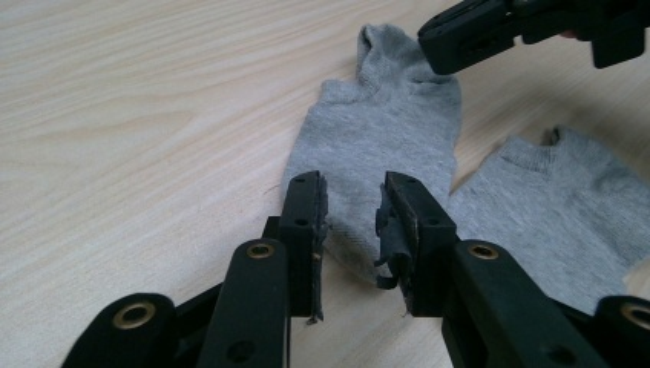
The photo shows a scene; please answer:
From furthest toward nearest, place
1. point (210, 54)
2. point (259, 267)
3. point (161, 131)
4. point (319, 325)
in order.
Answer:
point (210, 54) > point (161, 131) > point (319, 325) > point (259, 267)

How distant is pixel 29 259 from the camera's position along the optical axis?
12.1 cm

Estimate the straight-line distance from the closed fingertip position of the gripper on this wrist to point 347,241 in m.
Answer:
0.02

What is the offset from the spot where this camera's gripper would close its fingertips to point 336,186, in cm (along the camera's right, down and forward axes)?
(-0.5, -0.7, 3.6)

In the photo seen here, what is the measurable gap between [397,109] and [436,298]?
13.1cm

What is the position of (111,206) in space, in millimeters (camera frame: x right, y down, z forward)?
(-89, 9, 137)

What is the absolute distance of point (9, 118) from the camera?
15.1 cm

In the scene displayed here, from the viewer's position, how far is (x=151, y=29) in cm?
19.8

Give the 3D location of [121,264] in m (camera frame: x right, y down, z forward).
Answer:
(-0.077, 0.030, 0.125)

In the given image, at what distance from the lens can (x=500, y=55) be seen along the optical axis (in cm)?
24.0

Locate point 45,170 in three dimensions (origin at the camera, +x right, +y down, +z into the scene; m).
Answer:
(-0.119, -0.006, 0.140)

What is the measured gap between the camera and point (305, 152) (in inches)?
6.45

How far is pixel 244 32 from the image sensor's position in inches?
8.28

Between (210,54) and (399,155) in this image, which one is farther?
(210,54)

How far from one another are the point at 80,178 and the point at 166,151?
0.04 metres

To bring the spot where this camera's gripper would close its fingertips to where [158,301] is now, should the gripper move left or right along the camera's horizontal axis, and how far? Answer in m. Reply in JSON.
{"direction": "left", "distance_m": 0.040}

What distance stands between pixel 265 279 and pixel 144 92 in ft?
0.50

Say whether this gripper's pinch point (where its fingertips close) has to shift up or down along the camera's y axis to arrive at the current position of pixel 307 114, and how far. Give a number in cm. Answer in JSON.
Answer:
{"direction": "up", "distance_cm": 4.5}

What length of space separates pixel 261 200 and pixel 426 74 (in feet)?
0.41

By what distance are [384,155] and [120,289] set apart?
0.415ft

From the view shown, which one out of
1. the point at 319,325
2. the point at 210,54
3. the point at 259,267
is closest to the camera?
the point at 259,267

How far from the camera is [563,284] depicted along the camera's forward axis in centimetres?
14.1

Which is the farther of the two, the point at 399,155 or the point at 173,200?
the point at 399,155

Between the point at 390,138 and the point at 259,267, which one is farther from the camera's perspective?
the point at 390,138

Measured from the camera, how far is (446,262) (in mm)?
73

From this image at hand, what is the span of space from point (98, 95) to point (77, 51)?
38mm

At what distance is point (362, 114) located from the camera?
179 millimetres
